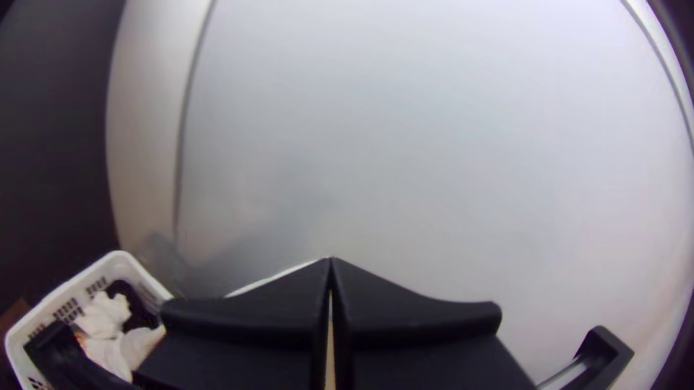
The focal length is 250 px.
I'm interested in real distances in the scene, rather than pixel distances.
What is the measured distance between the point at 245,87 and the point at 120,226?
0.933 metres

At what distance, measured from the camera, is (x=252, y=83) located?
44.7 cm

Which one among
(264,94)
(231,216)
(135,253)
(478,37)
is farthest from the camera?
(135,253)

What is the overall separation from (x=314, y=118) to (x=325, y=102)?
0.125ft

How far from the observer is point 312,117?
0.448 meters

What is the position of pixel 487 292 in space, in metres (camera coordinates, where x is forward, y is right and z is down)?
(0.489, 0.386, 0.227)

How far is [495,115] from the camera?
353 mm

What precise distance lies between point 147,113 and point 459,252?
0.887m

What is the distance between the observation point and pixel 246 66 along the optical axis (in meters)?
0.434

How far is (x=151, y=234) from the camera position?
2.472 feet

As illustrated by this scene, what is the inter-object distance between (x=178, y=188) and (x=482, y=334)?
2.434 ft

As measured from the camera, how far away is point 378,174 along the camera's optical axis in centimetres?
46.0

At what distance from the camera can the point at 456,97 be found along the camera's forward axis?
365mm

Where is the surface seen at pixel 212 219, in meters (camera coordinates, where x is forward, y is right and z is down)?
(0.623, -0.316, 0.055)

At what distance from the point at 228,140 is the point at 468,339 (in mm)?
563

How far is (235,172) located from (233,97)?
0.173 meters

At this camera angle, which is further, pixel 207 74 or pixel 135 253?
pixel 135 253

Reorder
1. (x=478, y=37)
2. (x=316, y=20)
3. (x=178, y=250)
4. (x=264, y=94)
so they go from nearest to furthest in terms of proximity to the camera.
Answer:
(x=478, y=37) → (x=316, y=20) → (x=264, y=94) → (x=178, y=250)

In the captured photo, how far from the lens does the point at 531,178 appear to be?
37.0cm

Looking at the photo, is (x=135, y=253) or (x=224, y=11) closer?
(x=224, y=11)

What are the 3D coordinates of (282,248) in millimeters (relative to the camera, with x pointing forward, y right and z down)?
(592, -115, 119)

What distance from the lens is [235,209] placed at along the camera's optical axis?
23.03 inches

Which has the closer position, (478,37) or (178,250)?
(478,37)
